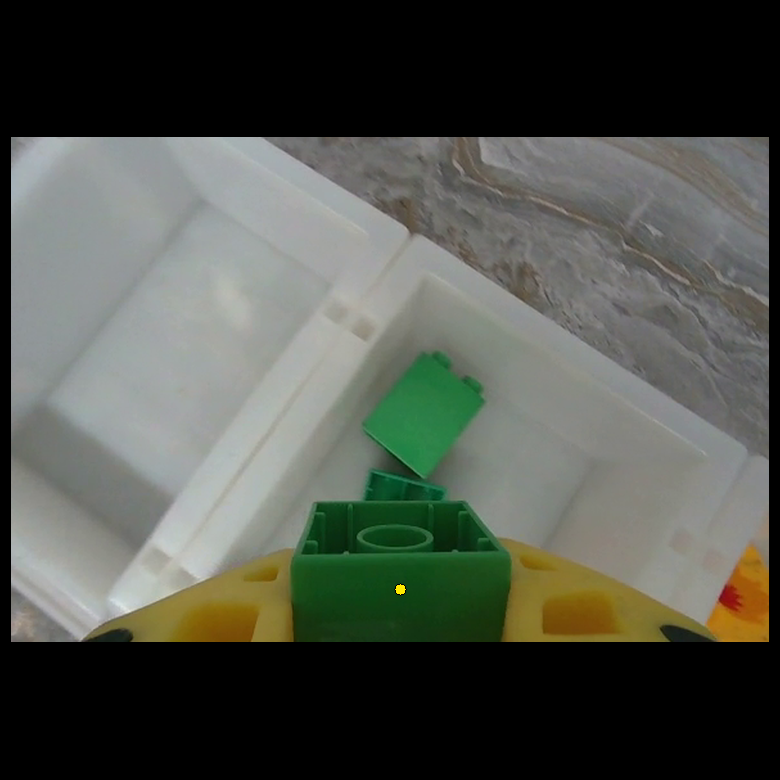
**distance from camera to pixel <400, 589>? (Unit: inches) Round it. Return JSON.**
{"estimate_in": 3}

